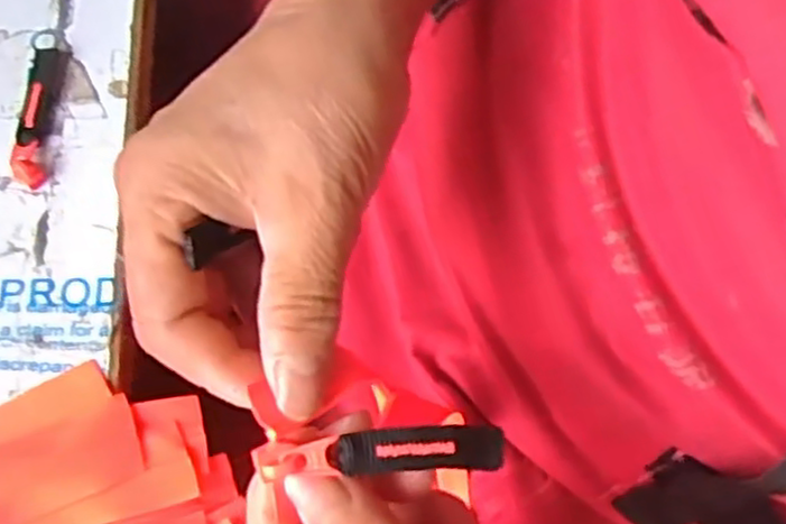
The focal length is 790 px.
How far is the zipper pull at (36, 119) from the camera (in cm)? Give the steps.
Opposite edges: (53, 32), (26, 186)
True size ≈ 7.0 cm
Size in the image = √((53 - 26)² + (186 - 32)²) = 156 px
Depth = focal length × true size / size in the image = 790 × 7.0 / 156 = 35.4 cm
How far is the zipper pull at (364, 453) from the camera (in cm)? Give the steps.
Opposite edges: (253, 457), (504, 445)
True size ≈ 6.8 cm
Size in the image = √((504 - 253)² + (457 - 445)²) = 251 px
Depth = focal length × true size / size in the image = 790 × 6.8 / 251 = 21.4 cm
